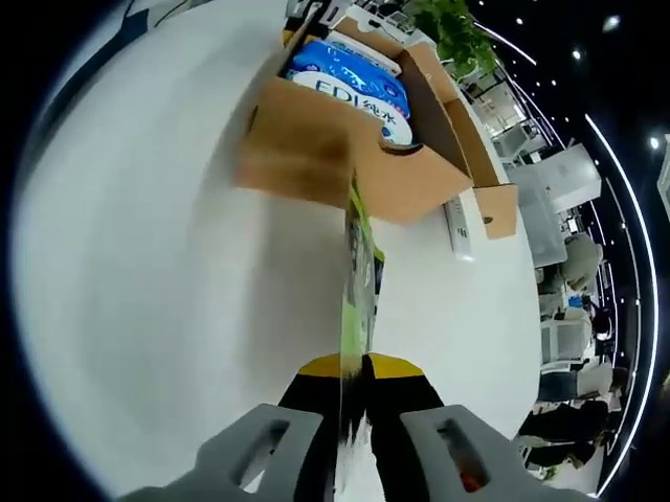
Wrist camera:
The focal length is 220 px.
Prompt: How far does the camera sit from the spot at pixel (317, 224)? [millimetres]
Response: 170 millimetres.

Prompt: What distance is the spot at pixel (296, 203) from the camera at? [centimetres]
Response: About 16.5 centimetres from the camera.

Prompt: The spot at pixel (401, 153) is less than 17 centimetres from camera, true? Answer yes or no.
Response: Yes.

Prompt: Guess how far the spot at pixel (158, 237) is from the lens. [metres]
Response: Roughly 0.101 metres from the viewpoint.

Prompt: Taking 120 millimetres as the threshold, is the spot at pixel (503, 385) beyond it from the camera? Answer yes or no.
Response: Yes.

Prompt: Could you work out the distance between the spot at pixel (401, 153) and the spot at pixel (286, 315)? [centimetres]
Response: Estimated: 12.7 centimetres.

